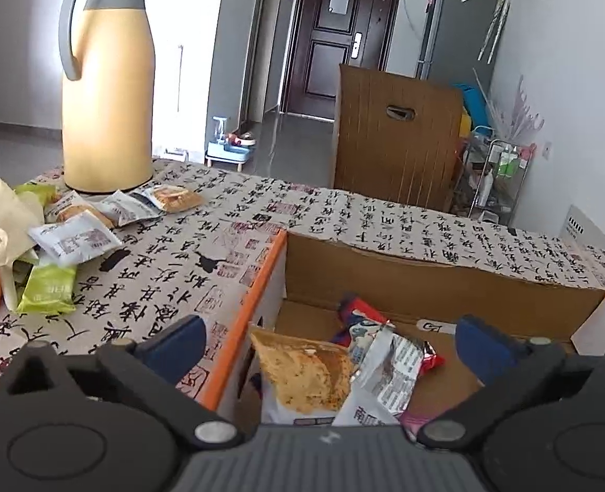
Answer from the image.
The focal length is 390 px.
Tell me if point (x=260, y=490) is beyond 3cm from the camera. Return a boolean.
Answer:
true
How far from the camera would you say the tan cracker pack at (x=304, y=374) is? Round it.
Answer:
20cm
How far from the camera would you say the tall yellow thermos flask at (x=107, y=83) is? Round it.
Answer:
42cm
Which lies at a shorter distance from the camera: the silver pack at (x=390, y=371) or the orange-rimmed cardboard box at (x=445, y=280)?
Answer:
the silver pack
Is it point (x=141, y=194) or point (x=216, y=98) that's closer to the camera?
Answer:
point (x=141, y=194)
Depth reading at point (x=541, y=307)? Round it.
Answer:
32cm
